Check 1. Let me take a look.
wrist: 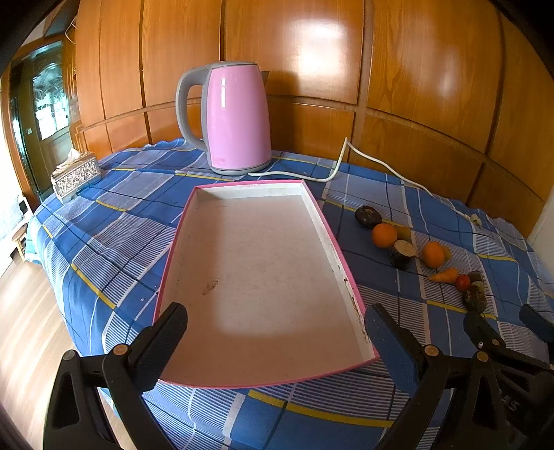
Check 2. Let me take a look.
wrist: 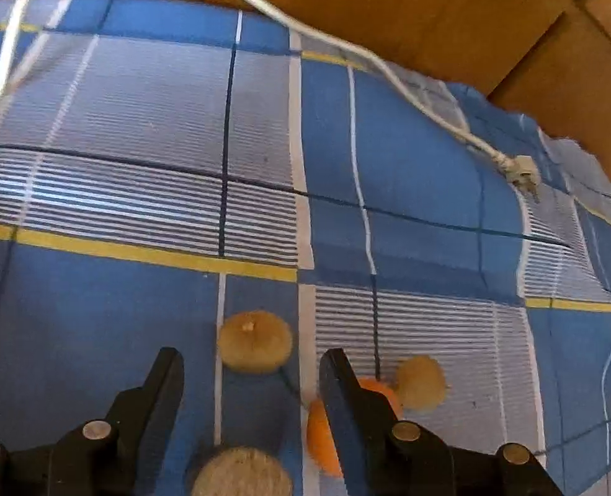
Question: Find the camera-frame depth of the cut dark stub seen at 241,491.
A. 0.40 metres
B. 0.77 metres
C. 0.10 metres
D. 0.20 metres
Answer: C.

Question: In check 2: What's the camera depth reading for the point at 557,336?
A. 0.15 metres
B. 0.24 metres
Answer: B.

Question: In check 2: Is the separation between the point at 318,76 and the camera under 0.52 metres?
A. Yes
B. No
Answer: A.

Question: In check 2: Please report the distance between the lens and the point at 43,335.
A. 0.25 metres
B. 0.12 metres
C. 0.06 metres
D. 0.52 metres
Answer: B.

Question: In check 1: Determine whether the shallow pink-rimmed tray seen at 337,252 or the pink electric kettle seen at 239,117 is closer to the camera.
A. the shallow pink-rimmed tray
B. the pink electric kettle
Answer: A.

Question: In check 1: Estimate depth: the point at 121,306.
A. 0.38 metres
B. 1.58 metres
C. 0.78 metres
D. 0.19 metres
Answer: D.

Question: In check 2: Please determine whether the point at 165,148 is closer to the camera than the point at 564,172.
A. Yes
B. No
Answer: A.

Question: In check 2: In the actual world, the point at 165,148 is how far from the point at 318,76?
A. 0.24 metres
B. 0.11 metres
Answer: B.

